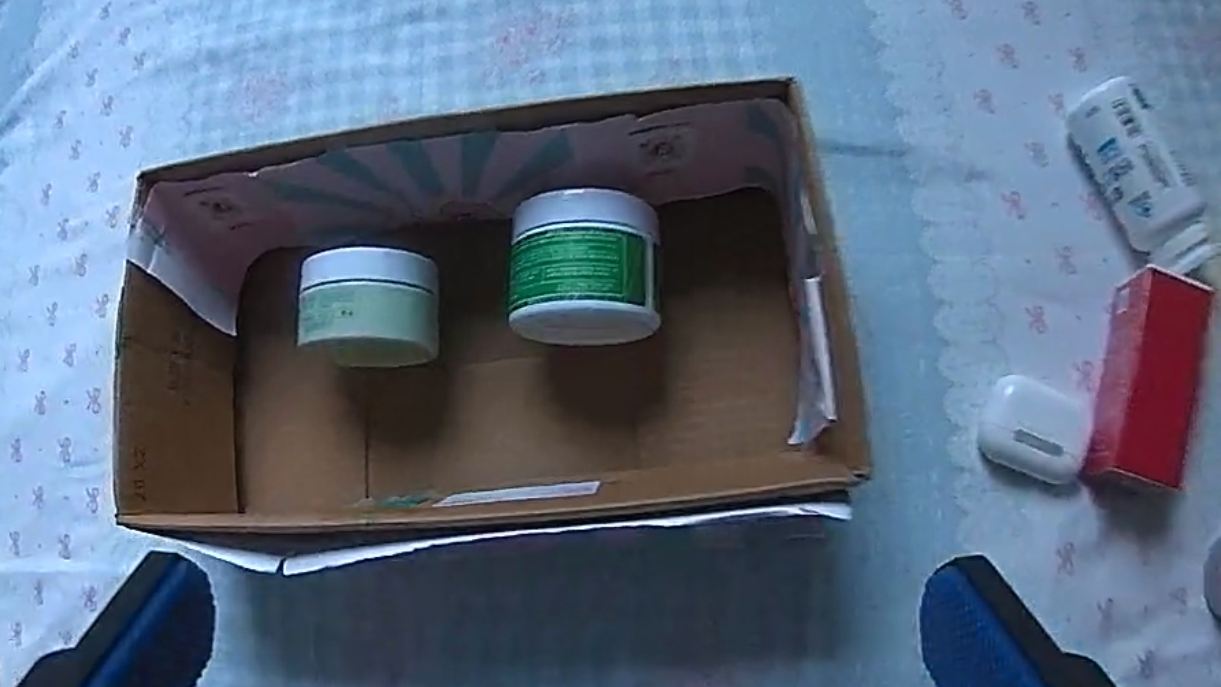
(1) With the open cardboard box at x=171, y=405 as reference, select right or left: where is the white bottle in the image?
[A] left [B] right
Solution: B
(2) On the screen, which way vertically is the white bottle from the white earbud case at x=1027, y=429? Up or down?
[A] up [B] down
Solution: A
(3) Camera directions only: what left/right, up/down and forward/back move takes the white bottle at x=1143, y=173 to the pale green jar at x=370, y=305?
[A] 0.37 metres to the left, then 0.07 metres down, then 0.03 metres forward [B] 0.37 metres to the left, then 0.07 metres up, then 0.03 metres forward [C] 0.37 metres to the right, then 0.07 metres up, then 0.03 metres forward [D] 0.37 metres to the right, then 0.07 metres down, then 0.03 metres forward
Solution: A
